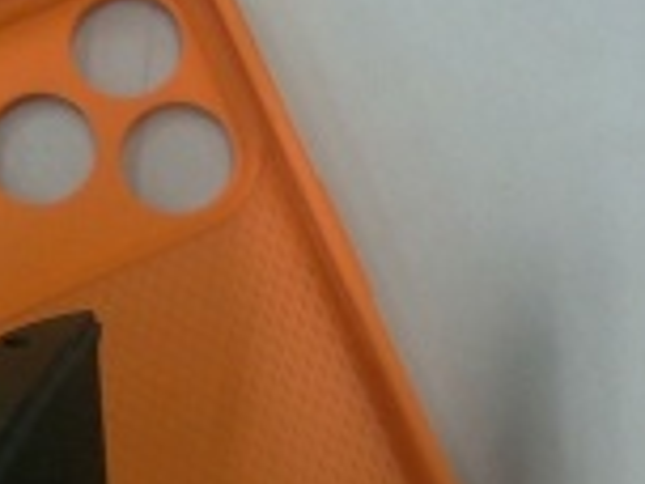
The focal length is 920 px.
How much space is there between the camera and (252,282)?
0.445ft

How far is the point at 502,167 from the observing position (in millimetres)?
144

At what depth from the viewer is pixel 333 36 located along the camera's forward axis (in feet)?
0.488

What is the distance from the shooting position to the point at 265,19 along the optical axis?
0.149 metres

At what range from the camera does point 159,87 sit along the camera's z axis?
0.142 meters

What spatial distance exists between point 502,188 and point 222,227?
0.043 m

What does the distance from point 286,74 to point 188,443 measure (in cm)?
5.9

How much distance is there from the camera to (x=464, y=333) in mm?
138

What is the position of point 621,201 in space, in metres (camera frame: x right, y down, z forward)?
(0.046, -0.006, 0.143)

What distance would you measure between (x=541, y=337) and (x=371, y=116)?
0.043m

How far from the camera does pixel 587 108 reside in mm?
146

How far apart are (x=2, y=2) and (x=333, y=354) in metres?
0.073

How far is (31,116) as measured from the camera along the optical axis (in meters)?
0.142

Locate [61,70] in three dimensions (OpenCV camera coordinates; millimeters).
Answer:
(-40, -26, 142)
